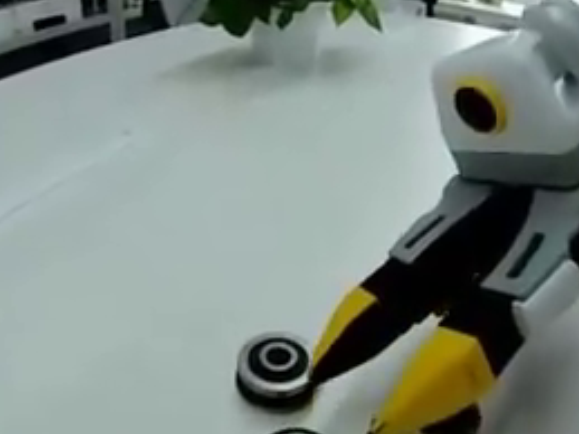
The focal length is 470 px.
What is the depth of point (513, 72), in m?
0.165
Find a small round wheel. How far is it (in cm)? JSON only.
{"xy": [273, 365], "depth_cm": 23.5}
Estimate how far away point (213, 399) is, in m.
0.239
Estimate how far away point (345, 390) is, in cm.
24.5
